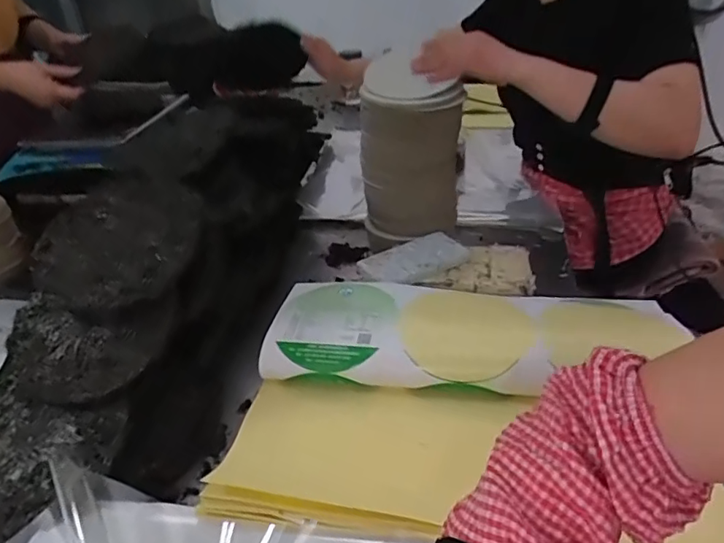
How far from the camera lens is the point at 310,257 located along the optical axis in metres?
0.916

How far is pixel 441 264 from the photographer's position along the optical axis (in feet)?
2.518

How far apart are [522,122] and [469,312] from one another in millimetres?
415

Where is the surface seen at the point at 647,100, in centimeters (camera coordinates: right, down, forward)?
(37.5, -22.5, 69.9)

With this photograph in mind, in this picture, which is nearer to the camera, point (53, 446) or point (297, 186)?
point (53, 446)

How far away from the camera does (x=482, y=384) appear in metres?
0.608

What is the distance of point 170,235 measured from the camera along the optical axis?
0.620m

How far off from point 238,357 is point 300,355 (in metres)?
0.161

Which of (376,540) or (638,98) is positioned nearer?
(376,540)

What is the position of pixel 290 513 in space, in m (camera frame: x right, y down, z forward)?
(-0.064, 0.216, 0.476)

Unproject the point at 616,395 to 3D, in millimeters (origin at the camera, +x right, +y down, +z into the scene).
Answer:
(150, 73, 314)

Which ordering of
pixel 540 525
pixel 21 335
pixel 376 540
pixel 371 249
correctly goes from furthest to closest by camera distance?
pixel 371 249
pixel 21 335
pixel 376 540
pixel 540 525

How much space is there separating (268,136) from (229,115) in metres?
0.122

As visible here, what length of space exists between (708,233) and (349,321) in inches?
59.92

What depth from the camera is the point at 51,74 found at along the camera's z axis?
36.25 inches

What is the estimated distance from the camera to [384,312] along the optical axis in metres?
0.675

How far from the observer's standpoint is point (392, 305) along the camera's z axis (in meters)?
0.700

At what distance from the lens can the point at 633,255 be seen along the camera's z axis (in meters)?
1.034

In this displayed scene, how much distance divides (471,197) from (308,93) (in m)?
0.907

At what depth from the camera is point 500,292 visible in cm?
74.3

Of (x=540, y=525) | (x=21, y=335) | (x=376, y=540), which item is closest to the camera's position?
(x=540, y=525)

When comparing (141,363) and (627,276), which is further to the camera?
(627,276)

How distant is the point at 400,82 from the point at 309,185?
458mm
